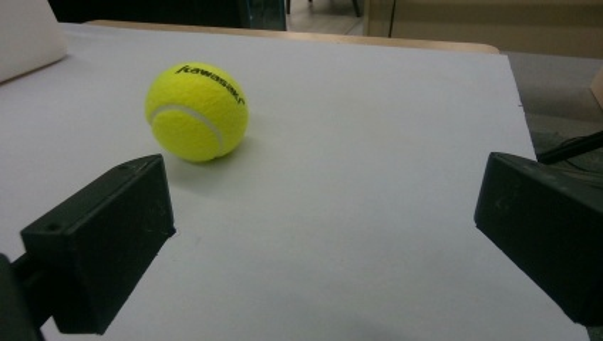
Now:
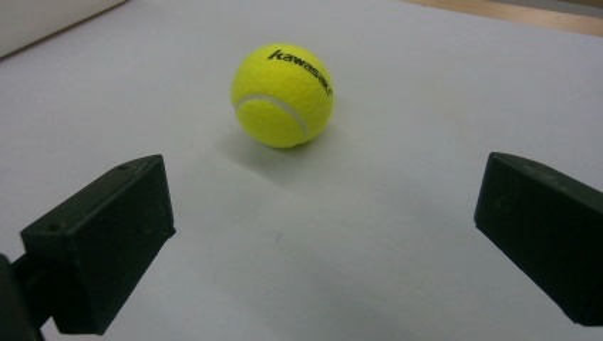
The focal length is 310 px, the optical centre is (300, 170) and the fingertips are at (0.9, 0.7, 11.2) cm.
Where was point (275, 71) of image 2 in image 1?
[182, 82]
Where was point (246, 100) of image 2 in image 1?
[158, 112]
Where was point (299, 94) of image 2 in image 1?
[207, 100]
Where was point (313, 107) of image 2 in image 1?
[224, 112]
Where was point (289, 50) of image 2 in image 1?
[196, 65]
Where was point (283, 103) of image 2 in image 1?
[193, 109]
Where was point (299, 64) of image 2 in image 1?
[206, 75]
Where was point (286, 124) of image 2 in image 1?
[198, 131]
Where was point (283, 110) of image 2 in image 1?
[194, 117]
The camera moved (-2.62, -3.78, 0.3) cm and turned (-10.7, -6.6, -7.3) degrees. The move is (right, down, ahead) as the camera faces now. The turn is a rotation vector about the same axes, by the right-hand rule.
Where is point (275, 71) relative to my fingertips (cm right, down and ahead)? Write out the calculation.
Match in image 1: (182, 82)
Lens distortion: small
Without the rotation = (182, 82) rotated by (10.7, 6.6, 7.3) degrees = (230, 7)
Shift in y = 7 - 71 = -64 px
Pixels from centre = 7 - 170 = -163 px
Depth = (focal length × move down - pixels from centre × move ahead) / shift = (310 × (-3.78) - (-163) × 0.3) / (-64) = (-1171.8 - (-48.9)) / (-64) = -1122.9 / (-64) = 17.5 cm
Right of the camera = (x - centre x) × depth / focal length = (275 - 300) × 17.5 / 310 = -1.4 cm
Down from the camera = (y - centre y) × depth / focal length = (71 - 170) × 17.5 / 310 = -5.6 cm
Offset = (right, down, depth) - fingertips = (-1.4, -5.6, 17.5) - (0.9, 0.7, 11.2) = (-2.3, -6.3, 6.3) cm
Is that point where the fingertips would close? no
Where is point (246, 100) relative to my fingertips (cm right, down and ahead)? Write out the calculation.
Match in image 1: (158, 112)
Lens distortion: small
Without the rotation = (158, 112) rotated by (10.7, 6.6, 7.3) degrees = (205, 37)
Shift in y = 37 - 100 = -63 px
Pixels from centre = 37 - 170 = -133 px
Depth = (focal length × move down - pixels from centre × move ahead) / shift = (310 × (-3.78) - (-133) × 0.3) / (-63) = (-1171.8 - (-39.9)) / (-63) = -1131.9 / (-63) = 18.0 cm
Right of the camera = (x - centre x) × depth / focal length = (246 - 300) × 18.0 / 310 = -3.1 cm
Down from the camera = (y - centre y) × depth / focal length = (100 - 170) × 18.0 / 310 = -4.1 cm
Offset = (right, down, depth) - fingertips = (-3.1, -4.1, 18.0) - (0.9, 0.7, 11.2) = (-4.0, -4.8, 6.8) cm
Is that point where the fingertips would close? no
